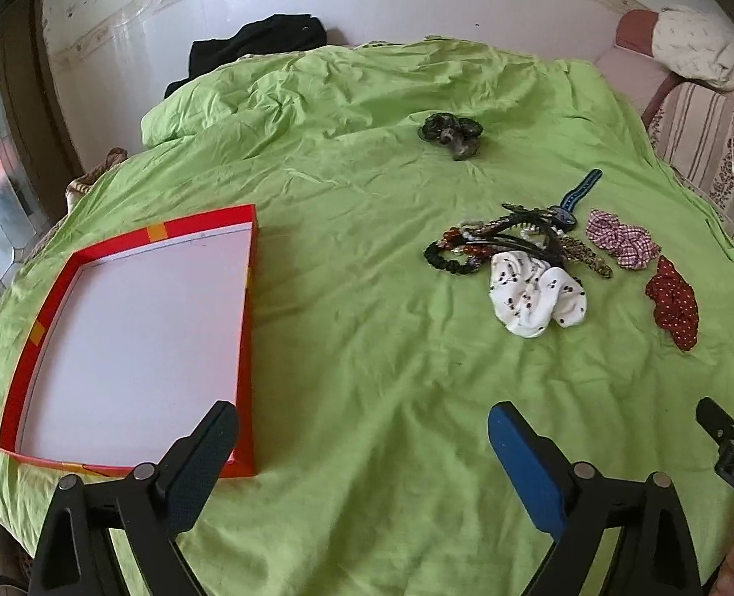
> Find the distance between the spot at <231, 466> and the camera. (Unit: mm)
133 mm
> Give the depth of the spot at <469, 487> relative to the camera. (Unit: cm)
13.8 cm
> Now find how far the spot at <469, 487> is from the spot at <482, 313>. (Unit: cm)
13.2 cm
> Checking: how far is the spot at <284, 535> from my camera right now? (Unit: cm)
12.0 cm
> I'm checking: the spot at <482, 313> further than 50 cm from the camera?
No
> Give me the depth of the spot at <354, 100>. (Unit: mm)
479 mm
